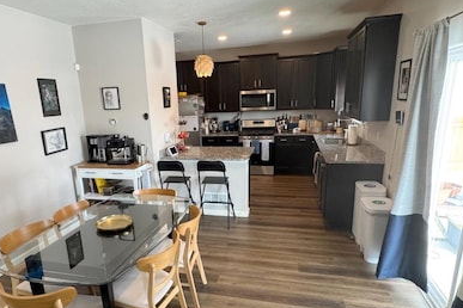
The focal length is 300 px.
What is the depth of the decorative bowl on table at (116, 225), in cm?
243.8
